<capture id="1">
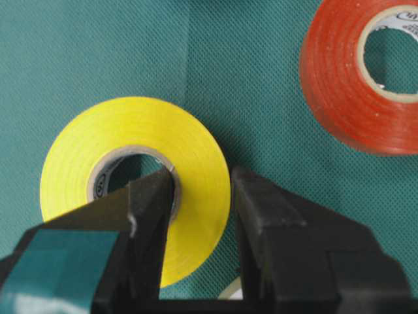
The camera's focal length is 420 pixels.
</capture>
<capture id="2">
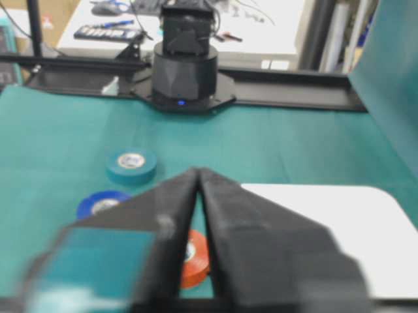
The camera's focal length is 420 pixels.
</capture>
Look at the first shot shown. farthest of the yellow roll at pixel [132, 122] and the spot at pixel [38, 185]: The spot at pixel [38, 185].
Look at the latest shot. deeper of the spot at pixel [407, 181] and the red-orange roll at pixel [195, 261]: The spot at pixel [407, 181].
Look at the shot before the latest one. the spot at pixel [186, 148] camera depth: 14.8 cm.
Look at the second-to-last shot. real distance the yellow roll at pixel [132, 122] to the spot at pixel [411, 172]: 11.4 cm.
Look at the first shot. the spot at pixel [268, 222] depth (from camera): 9.5 cm.
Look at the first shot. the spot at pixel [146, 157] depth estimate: 18.1 cm.
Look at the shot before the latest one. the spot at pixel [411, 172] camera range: 17.3 cm.
